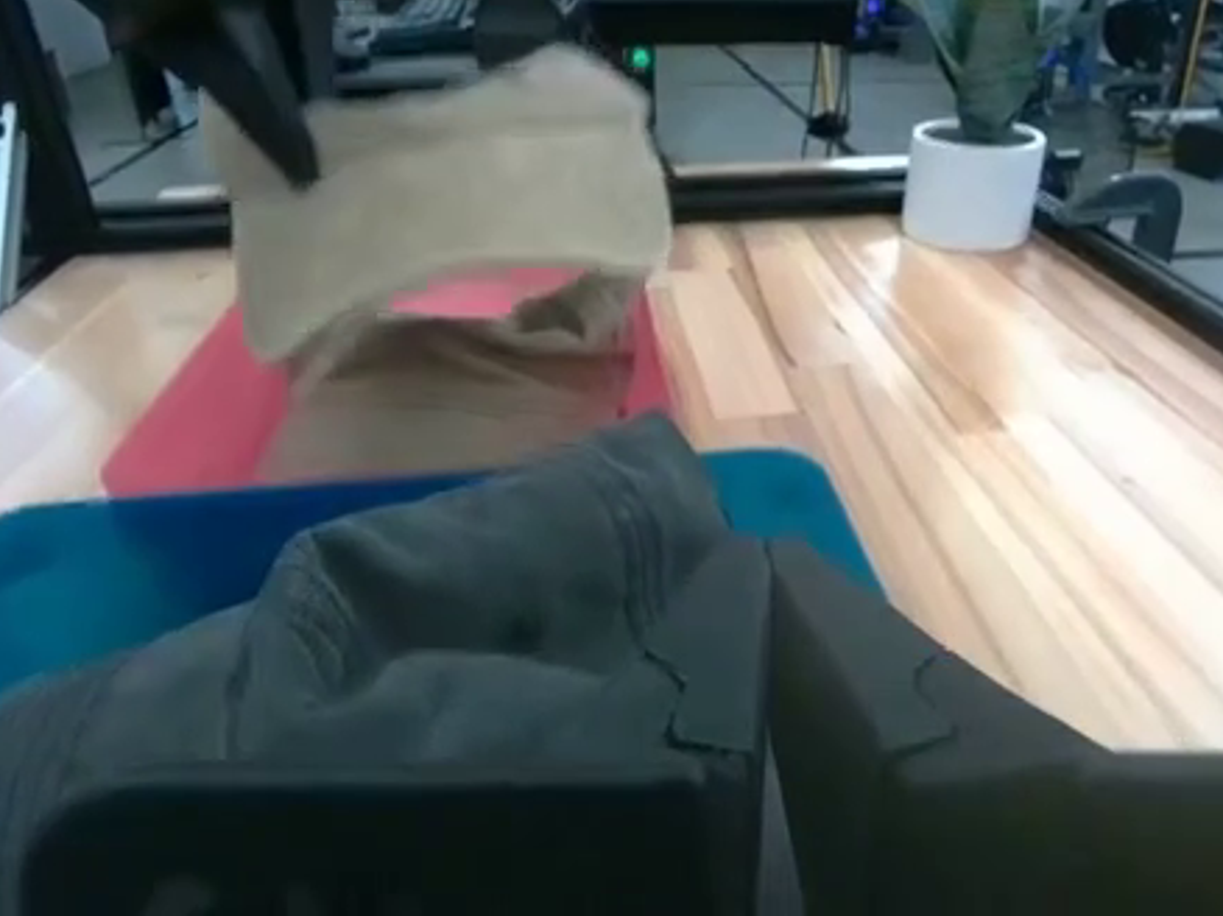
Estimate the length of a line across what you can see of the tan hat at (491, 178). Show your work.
Physical size ≈ 14.7 cm
Edges: (233, 234), (648, 145)
Size in the image = √((648 - 233)² + (234 - 145)²) = 424 px
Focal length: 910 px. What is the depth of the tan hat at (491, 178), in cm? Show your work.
Depth = focal length × physical size / size in the image = 910 × 14.7 / 424 = 31.5 cm
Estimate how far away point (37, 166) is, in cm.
63.5
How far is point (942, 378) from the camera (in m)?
0.490
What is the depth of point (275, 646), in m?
0.181
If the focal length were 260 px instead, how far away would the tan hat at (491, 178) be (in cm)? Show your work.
Depth = focal length × physical size / size in the image = 260 × 14.7 / 424 = 9.0 cm
